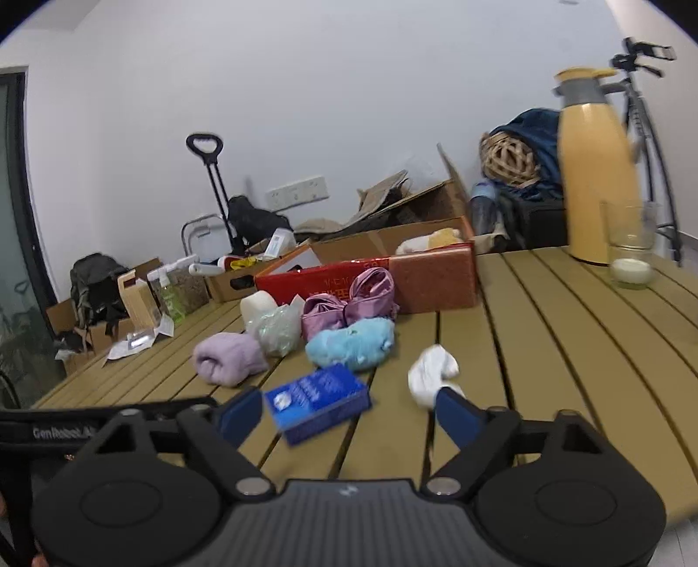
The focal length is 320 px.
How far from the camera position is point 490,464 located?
0.214 feet

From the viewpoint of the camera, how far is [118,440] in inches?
2.70

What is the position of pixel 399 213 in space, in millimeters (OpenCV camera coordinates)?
(122, -252, 777)

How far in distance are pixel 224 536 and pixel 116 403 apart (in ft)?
1.499

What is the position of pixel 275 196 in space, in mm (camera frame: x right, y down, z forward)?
(-307, -483, 1232)

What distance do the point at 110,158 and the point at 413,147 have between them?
1.657 m

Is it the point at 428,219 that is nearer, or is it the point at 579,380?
the point at 579,380

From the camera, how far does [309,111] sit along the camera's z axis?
41.55 inches

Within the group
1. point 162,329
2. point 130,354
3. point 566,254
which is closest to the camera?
point 566,254

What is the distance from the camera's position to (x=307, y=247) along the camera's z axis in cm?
67.7

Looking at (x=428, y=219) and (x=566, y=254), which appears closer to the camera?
(x=566, y=254)

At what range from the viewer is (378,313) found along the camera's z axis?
1.220ft

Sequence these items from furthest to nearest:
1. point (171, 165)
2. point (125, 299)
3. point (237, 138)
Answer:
point (171, 165) → point (237, 138) → point (125, 299)

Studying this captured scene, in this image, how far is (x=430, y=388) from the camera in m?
0.233

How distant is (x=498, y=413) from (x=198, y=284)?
79.3cm

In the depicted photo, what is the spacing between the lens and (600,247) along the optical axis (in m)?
0.374

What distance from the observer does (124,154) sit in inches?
50.97

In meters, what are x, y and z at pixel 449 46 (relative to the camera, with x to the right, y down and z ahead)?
(0.354, -0.958, 0.821)

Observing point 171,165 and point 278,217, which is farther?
point 171,165

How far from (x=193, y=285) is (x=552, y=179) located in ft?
3.372

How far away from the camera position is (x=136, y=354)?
0.542 metres

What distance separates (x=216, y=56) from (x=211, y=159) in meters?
0.607

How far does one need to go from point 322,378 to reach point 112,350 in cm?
62.3
